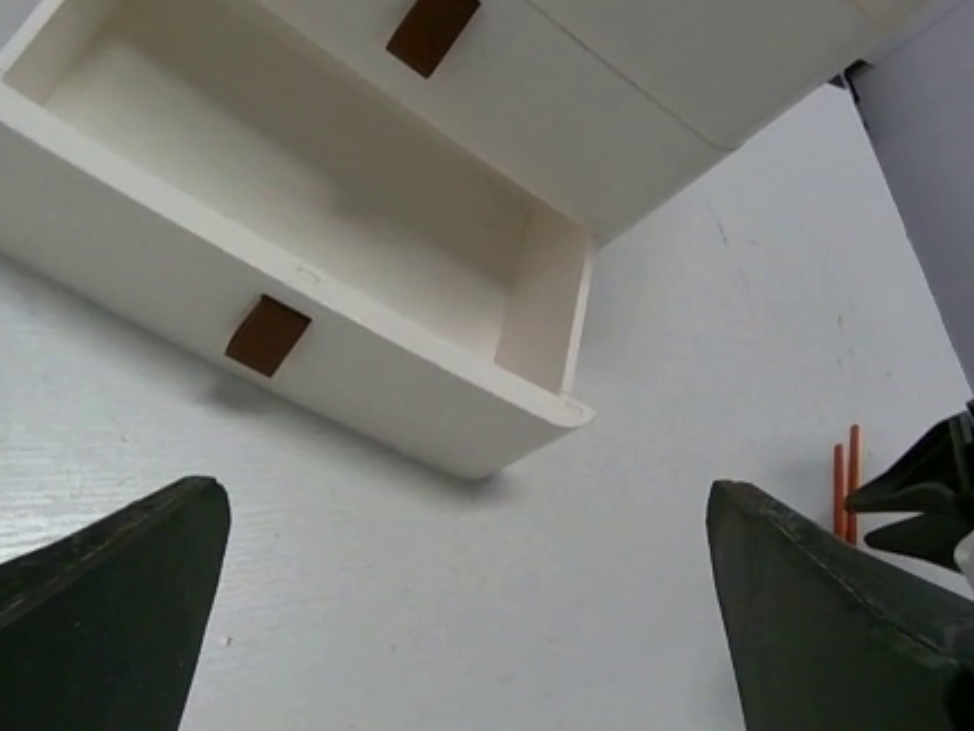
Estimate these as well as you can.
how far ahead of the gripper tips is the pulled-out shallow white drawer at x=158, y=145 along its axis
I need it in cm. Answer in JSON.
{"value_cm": 24.9}
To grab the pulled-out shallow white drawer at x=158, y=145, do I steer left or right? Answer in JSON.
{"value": "left"}
